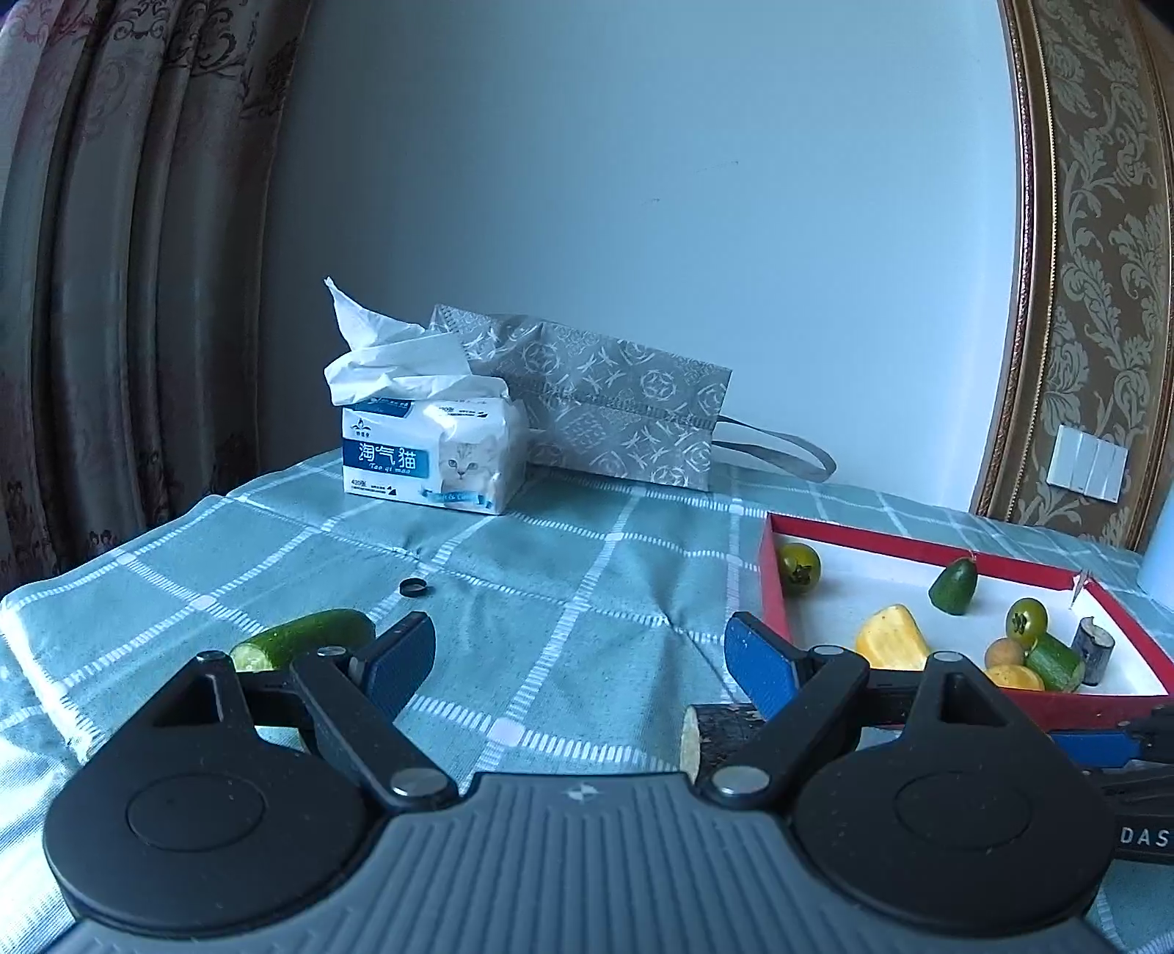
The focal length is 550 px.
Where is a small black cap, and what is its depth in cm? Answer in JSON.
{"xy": [415, 584], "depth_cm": 29.5}
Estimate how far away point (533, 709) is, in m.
0.219
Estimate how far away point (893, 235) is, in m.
0.646
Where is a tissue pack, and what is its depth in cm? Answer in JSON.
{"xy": [433, 456], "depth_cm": 38.7}
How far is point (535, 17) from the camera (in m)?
0.654
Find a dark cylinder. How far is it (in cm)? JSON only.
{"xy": [715, 732], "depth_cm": 17.1}
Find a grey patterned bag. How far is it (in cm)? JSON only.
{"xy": [616, 411], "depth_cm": 50.9}
